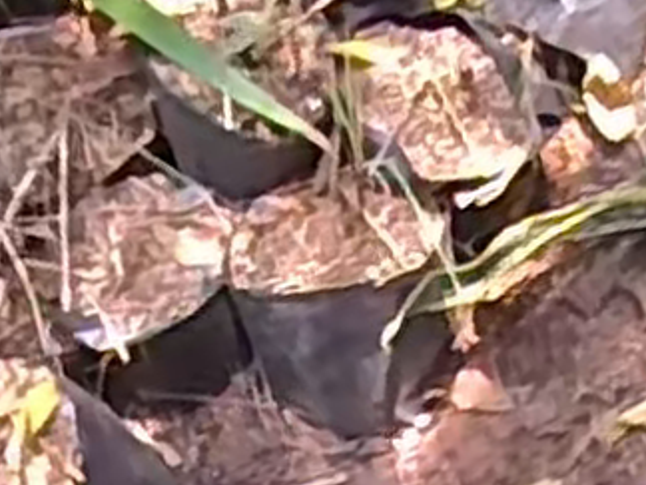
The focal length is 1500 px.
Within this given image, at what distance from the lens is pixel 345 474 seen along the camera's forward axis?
87.0 centimetres

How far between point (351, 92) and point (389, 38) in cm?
4.0

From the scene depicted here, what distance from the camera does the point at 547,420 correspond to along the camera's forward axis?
86.1cm

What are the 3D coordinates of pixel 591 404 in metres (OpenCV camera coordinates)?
(0.156, 0.094, 0.862)

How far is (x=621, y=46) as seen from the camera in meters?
0.865

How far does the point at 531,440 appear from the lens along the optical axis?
2.822 feet

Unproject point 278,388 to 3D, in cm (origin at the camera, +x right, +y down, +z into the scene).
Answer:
(-2.6, 8.5, 88.4)

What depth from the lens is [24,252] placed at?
0.869 meters

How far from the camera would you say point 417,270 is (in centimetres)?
80.7

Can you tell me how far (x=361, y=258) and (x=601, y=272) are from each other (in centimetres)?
16.6

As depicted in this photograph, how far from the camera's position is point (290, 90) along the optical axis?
0.842 m

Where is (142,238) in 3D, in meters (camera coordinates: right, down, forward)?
(-0.100, -0.002, 0.861)

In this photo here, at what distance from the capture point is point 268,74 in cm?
84.8

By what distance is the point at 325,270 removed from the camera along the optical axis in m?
0.821
